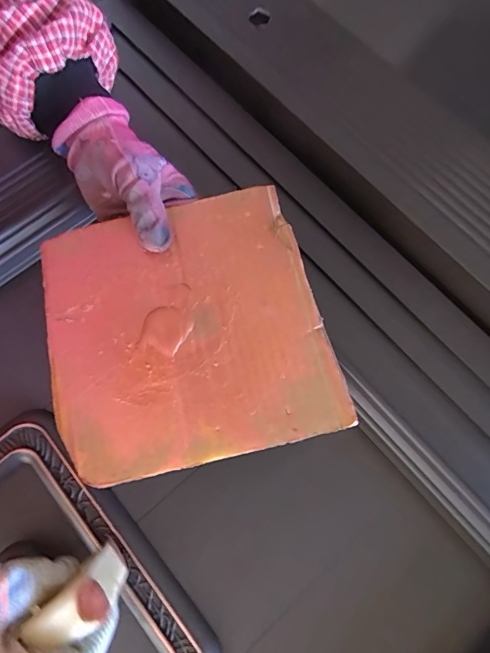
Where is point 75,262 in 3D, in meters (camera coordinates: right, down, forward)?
(-0.120, -0.045, 0.287)

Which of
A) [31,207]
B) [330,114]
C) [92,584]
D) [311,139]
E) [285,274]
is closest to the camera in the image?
[92,584]

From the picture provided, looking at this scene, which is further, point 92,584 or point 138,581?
point 138,581

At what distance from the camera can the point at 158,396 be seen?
10.11 inches

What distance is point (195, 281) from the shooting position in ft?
0.907

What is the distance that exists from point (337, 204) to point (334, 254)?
1.76 inches

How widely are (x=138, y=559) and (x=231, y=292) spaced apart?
0.194 meters

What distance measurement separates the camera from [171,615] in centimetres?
27.0

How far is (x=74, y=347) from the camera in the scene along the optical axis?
0.270 metres

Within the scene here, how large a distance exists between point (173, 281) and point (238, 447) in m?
0.118

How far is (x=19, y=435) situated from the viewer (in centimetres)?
30.3

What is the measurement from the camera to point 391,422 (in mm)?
283

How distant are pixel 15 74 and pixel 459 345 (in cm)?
37.3

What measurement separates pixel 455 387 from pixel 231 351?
171mm

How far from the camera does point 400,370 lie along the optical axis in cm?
30.0

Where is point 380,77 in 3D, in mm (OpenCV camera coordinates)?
(119, -218, 355)

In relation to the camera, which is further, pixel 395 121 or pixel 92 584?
pixel 395 121

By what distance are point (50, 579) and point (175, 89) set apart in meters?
0.393

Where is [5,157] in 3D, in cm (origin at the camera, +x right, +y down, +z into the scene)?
(-21.5, -15.2, 36.2)

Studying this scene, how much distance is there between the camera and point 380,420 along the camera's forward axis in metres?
0.286

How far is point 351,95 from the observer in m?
0.394

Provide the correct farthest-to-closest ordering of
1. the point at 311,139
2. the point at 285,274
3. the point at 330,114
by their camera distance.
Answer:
the point at 330,114 > the point at 311,139 > the point at 285,274

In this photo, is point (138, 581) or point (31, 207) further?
point (31, 207)
